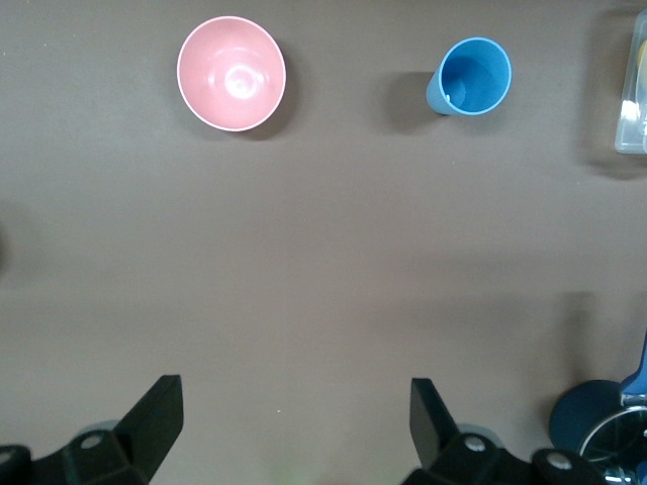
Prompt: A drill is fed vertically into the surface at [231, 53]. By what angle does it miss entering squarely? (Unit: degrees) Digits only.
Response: 26

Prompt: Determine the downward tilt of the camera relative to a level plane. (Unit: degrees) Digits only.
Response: 79

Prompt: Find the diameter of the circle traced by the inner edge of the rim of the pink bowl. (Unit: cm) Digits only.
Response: 12.7

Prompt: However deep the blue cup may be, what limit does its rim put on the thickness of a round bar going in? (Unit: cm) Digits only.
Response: 7.7

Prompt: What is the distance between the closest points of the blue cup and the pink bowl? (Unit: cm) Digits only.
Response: 17.9

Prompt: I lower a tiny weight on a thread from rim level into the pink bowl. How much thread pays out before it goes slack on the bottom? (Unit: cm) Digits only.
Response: 4.0

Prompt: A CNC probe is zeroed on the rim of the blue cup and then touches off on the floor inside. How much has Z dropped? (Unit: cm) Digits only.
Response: 10.1

